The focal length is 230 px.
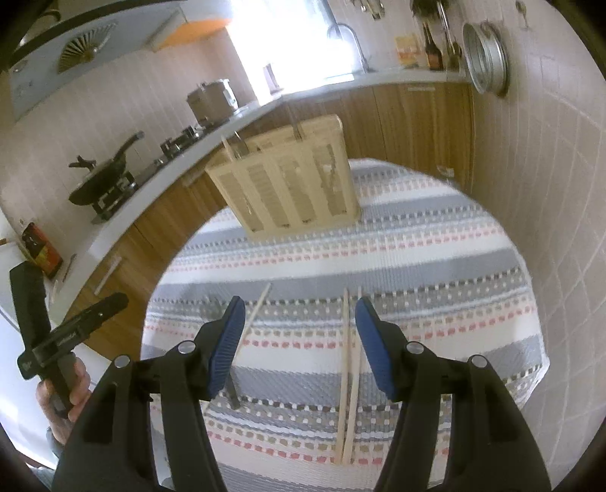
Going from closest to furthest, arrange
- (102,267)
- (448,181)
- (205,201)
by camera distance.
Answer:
(102,267), (205,201), (448,181)

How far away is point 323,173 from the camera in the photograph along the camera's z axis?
28.4 cm

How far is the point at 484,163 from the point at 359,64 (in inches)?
40.26

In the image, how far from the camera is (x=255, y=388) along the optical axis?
217 mm

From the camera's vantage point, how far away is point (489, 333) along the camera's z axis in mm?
172

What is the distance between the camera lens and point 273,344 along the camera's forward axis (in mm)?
252

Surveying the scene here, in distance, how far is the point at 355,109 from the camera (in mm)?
1073

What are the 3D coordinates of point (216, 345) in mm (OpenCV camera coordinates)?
(-34, 39, 80)

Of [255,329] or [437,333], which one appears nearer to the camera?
[437,333]

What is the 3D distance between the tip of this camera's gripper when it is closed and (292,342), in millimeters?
139

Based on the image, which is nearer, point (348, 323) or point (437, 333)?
point (437, 333)

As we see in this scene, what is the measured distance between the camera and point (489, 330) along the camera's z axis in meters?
0.17

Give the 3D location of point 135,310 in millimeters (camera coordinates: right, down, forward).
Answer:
(-533, 205, 581)

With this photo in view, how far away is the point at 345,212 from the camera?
13.05 inches

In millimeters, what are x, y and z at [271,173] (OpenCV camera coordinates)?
(-40, -92, 285)

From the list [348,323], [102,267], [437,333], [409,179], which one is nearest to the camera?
[437,333]

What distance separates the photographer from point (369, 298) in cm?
25.6

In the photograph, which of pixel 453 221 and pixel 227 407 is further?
pixel 453 221

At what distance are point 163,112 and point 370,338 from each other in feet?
5.14

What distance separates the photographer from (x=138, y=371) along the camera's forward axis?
0.06 meters

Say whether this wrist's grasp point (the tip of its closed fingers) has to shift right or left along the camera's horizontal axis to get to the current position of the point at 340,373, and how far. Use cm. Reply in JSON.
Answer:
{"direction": "right", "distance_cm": 3.6}

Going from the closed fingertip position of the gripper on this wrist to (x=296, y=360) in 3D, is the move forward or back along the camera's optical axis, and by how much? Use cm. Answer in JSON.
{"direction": "forward", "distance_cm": 10.1}

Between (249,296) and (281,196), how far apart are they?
0.14 m

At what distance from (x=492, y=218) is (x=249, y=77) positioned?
1.80 m

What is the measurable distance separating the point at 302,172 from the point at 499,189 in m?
0.82

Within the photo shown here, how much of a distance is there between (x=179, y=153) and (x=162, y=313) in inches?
26.93

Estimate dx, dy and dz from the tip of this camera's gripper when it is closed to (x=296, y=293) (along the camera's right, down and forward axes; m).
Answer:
(-0.009, 0.024, 0.164)
